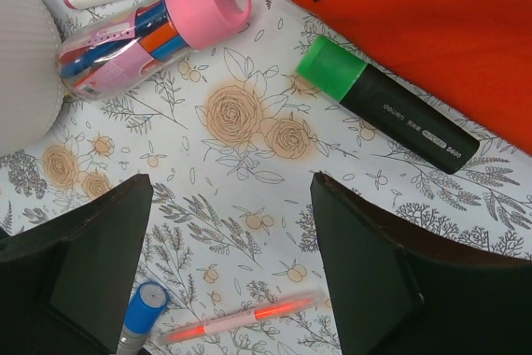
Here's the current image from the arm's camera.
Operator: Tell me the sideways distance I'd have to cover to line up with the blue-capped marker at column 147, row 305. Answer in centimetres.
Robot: left 6.6 cm
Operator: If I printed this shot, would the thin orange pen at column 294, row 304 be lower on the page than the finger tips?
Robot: yes
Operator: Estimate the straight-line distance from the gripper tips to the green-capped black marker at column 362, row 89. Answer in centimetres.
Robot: 9.9 cm
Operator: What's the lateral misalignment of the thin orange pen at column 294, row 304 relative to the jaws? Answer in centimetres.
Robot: right 4.4 cm
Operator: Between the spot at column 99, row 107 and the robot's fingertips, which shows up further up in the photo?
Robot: the spot at column 99, row 107
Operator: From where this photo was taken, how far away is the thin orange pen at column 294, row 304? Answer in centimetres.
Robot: 25.9 cm
